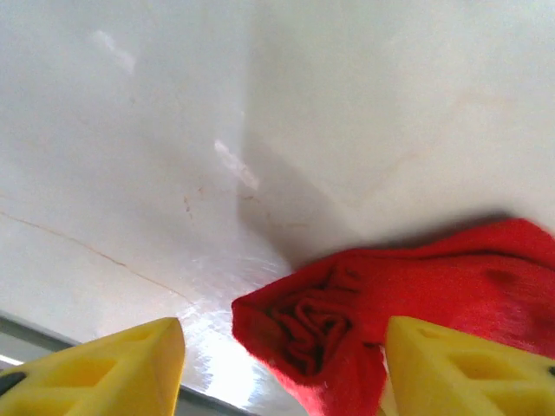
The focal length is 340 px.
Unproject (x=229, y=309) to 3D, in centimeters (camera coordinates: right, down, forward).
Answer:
(-1.9, 3.9, 13.0)

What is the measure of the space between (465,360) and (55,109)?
10.5cm

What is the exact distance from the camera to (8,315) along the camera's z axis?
127 mm

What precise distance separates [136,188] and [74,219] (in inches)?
0.92

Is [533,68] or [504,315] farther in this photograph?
[504,315]

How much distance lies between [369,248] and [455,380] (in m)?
0.05

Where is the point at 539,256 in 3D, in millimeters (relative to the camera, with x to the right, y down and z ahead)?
(78, 14, 101)

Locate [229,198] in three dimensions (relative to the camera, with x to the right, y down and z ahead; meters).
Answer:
(-0.014, -0.003, 0.095)

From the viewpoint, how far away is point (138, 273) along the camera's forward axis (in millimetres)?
114

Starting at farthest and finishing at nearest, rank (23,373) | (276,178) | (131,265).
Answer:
(131,265) → (276,178) → (23,373)

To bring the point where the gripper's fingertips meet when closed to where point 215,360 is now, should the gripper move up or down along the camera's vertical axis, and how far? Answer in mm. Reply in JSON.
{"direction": "down", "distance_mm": 35}

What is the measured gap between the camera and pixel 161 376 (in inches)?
3.10

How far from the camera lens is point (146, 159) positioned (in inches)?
3.39

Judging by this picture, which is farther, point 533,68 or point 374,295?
point 374,295

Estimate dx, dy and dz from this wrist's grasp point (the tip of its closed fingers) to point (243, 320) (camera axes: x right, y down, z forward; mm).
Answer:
(-13, 1, 14)

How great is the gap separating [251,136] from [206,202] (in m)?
0.02

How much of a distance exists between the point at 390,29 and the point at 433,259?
68mm

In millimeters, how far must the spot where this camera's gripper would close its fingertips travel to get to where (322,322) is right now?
20

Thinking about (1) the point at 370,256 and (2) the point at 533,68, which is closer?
(2) the point at 533,68

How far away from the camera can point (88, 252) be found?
0.11m

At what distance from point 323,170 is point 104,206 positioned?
62 mm

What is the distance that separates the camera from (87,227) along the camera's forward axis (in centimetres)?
10.0

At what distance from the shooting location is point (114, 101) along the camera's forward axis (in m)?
0.08

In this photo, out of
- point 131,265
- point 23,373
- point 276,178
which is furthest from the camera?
point 131,265

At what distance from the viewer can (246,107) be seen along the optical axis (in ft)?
0.26

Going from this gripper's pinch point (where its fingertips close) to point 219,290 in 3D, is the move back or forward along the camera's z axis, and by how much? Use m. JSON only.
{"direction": "forward", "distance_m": 0.029}

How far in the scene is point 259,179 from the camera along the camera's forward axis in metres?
0.09
